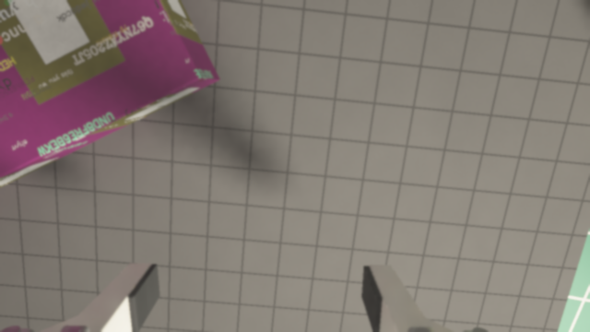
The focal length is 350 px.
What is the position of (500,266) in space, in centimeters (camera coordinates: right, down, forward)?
(10.2, 5.0, 17.6)

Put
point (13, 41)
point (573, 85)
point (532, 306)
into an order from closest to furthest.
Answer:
point (13, 41)
point (573, 85)
point (532, 306)

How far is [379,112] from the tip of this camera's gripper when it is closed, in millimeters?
88

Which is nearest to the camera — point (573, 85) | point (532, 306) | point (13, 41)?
point (13, 41)

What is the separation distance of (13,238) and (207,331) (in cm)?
10.4

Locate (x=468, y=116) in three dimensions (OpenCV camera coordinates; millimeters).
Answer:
(78, -22, 159)

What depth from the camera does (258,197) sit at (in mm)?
166

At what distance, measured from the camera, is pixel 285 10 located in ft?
0.485

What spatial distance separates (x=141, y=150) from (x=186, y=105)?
0.098 ft

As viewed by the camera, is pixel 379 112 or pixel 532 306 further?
pixel 532 306

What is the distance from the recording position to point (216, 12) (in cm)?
14.8

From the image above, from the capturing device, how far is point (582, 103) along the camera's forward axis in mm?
158

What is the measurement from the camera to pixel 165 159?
6.36 inches

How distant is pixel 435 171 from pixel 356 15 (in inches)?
3.10

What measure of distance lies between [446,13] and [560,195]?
0.333ft

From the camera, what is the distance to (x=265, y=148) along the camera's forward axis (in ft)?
0.528

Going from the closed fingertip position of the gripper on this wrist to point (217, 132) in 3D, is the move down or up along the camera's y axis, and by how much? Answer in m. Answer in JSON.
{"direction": "up", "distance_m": 0.057}

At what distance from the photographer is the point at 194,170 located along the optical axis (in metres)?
0.163

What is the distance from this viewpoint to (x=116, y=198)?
166mm

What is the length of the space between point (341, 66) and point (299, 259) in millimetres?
93

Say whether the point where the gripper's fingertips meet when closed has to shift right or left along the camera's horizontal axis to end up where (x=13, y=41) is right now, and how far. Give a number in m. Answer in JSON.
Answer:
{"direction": "left", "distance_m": 0.080}

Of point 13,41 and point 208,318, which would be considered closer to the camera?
point 13,41

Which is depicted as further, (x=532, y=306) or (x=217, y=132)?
(x=532, y=306)

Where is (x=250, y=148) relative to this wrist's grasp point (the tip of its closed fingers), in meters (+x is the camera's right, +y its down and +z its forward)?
(-0.008, -0.050, 0.030)

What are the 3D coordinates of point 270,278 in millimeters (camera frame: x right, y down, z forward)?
(-12, 56, 176)

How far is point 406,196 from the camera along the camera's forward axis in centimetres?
16.7

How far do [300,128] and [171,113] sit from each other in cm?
5.8
